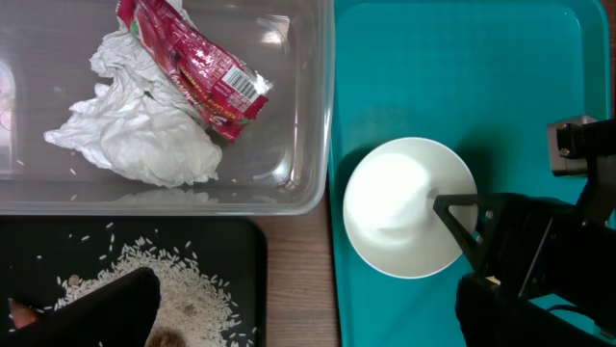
Lining up with the red snack wrapper at pixel (225, 90) — what's the left/right and up/down move for the gripper?
Left: 70 mm, then up: 21 mm.
how far left or right do the fingers have to go to be in line with the bowl at pixel (411, 170)
Right: 100 mm.
